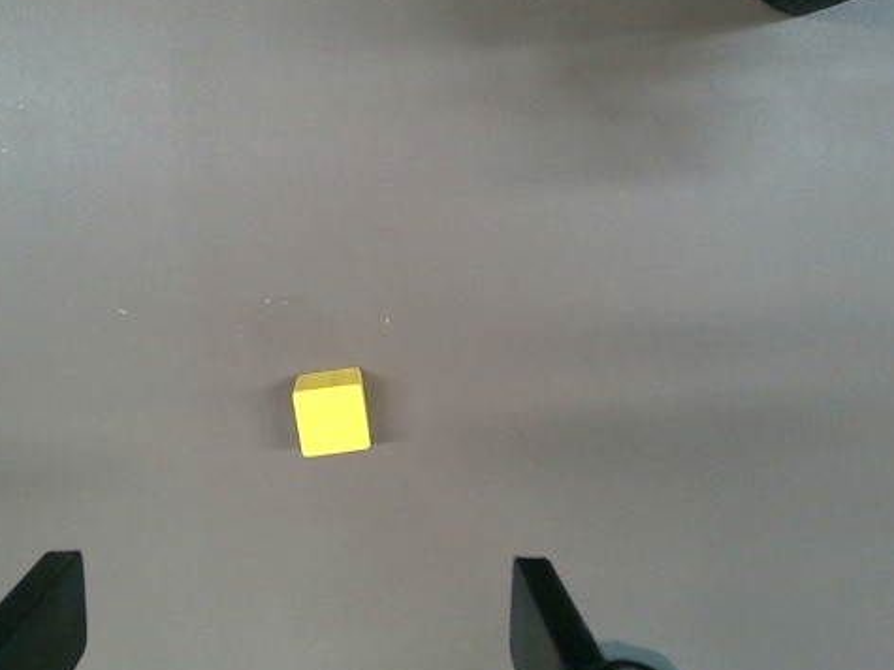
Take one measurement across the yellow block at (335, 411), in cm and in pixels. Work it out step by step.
True span ≈ 5.2 cm
Opposite edges: (295, 417), (368, 407)
Apparent span = √((368 - 295)² + (417 - 407)²) = 74 px
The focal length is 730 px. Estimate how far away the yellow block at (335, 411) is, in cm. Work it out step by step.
Distance from the camera = focal length × true span / apparent span = 730 × 5.2 / 74 = 51.3 cm
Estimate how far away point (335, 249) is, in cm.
54.2
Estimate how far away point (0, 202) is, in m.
0.537
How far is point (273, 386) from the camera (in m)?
0.562
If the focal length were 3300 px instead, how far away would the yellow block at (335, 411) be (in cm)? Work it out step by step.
Distance from the camera = focal length × true span / apparent span = 3300 × 5.2 / 74 = 231.9 cm
